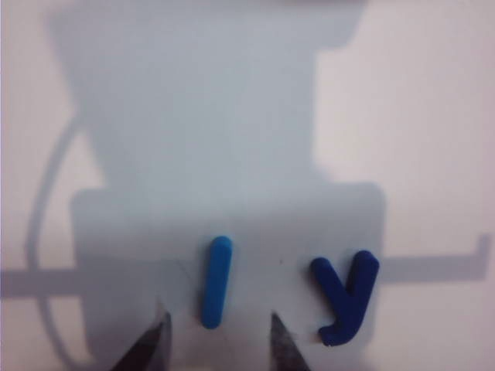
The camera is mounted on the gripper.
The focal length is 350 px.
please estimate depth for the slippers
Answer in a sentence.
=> I can't tell, because I don't see any slippers.
